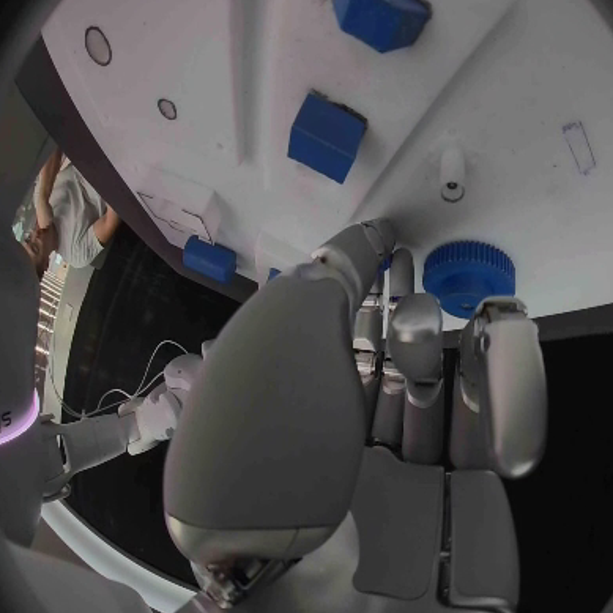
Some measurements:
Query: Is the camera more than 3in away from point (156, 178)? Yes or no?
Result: yes
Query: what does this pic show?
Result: A robotic hand working at a white panel with blue shapes on it, with a person in the background.
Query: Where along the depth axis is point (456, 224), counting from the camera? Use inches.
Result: about 3.5in
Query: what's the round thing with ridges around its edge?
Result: It's a blue gear.
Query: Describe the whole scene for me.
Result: A grey robot hand is reaching over a white board that holds several blue parts, including blocks and a ridged round piece. Another robot arm and a loose white cable are visible at the left over a dark surface. A person in a light shirt is in the background at the far left.
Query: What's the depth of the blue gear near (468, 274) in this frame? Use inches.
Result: about 3.8in
